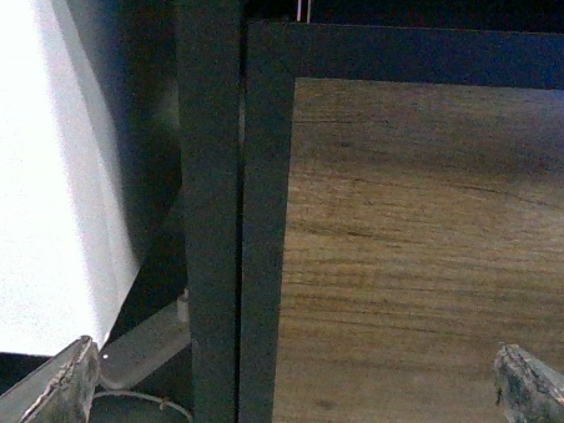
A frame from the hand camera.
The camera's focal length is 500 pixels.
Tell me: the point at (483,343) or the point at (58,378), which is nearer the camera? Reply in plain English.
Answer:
the point at (58,378)
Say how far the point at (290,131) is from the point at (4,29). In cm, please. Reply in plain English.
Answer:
Roughly 16.2 cm.
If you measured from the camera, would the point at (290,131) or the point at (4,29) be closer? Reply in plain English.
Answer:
Closer: the point at (4,29)
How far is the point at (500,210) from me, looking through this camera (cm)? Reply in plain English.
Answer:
Roughly 33.4 cm from the viewpoint.
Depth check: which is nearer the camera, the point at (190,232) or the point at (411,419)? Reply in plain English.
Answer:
The point at (190,232) is the nearer one.
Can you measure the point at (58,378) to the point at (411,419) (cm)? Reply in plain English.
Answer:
Looks like 41.8 cm.
